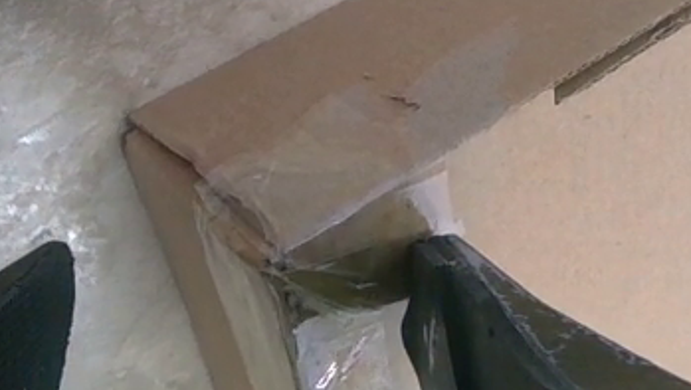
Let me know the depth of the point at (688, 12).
0.173m
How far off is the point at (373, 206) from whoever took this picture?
0.139m
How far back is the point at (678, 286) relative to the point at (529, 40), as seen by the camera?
0.052m
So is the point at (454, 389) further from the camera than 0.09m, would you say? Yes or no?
yes
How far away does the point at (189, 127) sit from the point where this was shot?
0.160m
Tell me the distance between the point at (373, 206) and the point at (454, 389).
0.034m
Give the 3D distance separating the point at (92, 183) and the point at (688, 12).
0.127m
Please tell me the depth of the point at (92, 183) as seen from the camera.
0.177m
